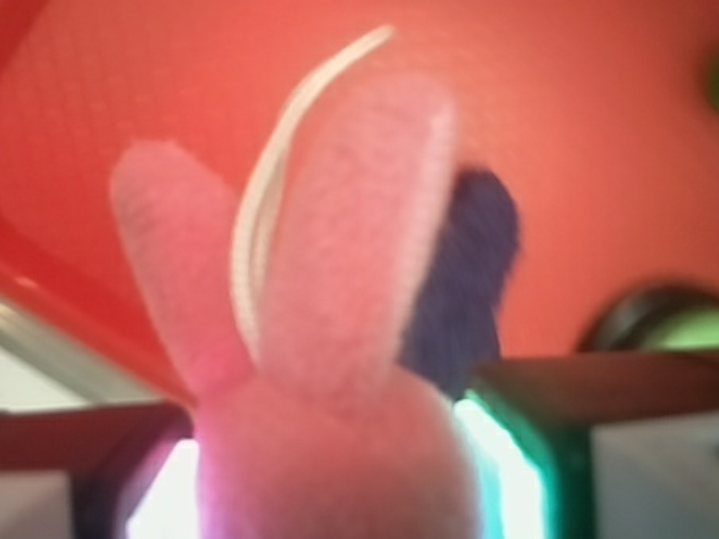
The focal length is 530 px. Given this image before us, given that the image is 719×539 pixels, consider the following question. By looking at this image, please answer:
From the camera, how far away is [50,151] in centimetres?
18.4

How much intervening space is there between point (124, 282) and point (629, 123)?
21.3 cm

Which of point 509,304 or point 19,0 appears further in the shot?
point 509,304

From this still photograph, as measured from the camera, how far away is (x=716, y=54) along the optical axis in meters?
0.21

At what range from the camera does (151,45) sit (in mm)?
180

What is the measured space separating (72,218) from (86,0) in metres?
0.08

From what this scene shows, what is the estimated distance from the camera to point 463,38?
0.642ft

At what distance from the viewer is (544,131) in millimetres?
210

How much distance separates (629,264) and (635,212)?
0.02 m

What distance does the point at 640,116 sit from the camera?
0.703 feet

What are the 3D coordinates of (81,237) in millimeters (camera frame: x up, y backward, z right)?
(12, -193, -106)

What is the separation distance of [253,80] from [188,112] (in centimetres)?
2.7

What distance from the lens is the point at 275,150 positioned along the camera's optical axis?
0.633 ft

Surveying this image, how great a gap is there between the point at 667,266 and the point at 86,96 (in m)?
0.25

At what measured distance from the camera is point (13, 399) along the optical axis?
209 millimetres

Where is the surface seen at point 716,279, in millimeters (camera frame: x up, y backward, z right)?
(-5, -240, 164)

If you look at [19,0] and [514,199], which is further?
[514,199]

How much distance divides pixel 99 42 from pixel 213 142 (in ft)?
0.18

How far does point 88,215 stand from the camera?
0.19 meters

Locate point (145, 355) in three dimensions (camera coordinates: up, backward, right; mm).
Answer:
(-33, -198, -82)
